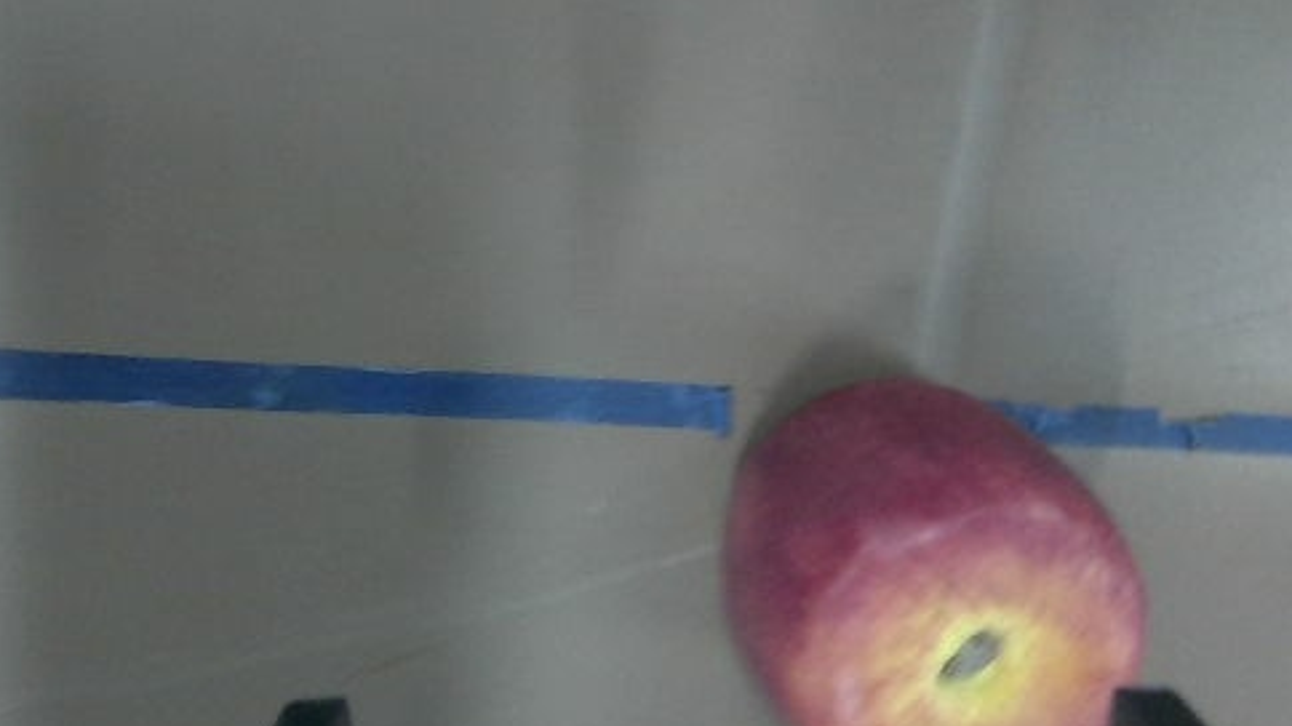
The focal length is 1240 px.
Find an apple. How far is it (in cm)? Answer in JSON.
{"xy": [935, 599], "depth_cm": 20.3}
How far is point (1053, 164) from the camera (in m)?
0.25
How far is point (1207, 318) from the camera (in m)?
0.27
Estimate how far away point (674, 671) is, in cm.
27.4
